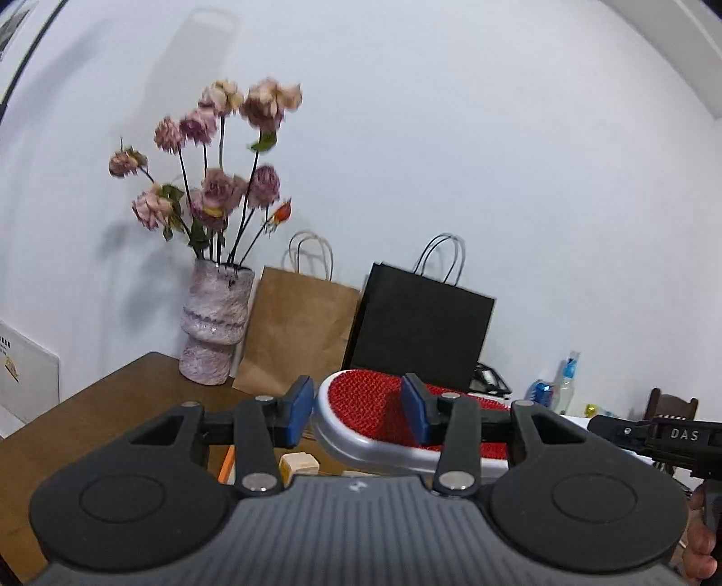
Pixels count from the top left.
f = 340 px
Give the depth of the surface at <91, 182> relative to the camera.
A) 91.0 cm
B) 63.6 cm
=> B
Give me the range from the camera to the surface at <251, 371>.
A) 66.1 cm
B) 46.8 cm
C) 93.3 cm
D) 131.7 cm
=> A
Is the surface at <153, 370> at a shallower depth than the surface at <175, 327>?
A) No
B) Yes
=> B
